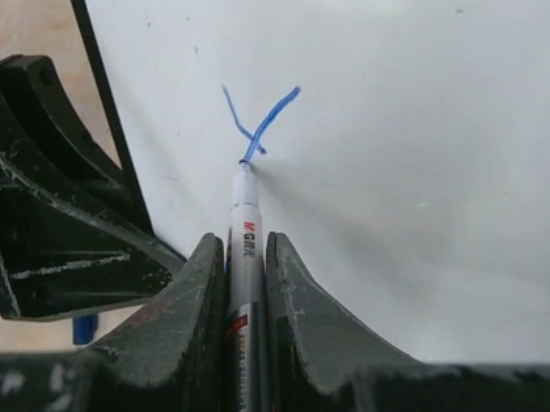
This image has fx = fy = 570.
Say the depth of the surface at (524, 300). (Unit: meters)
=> 0.181 meters
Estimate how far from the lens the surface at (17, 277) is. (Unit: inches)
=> 9.0 inches
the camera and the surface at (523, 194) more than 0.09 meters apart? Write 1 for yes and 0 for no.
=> 1
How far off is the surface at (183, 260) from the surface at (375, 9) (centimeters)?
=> 13.3 centimeters
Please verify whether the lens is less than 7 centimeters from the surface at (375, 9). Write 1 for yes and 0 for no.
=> 0
